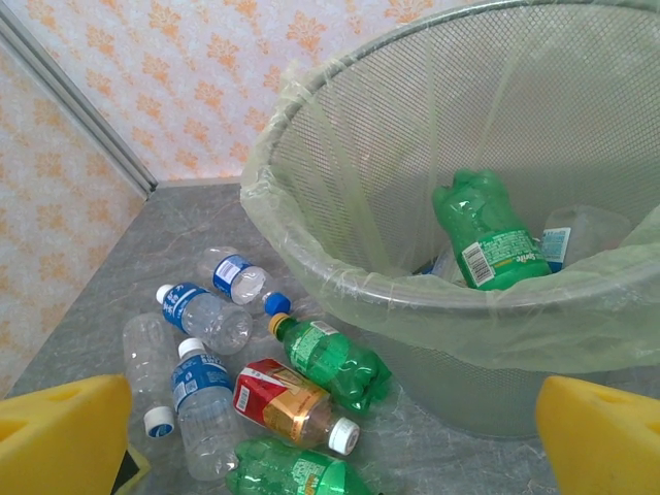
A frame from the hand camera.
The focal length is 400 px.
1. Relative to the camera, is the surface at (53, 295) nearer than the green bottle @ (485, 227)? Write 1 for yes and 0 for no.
0
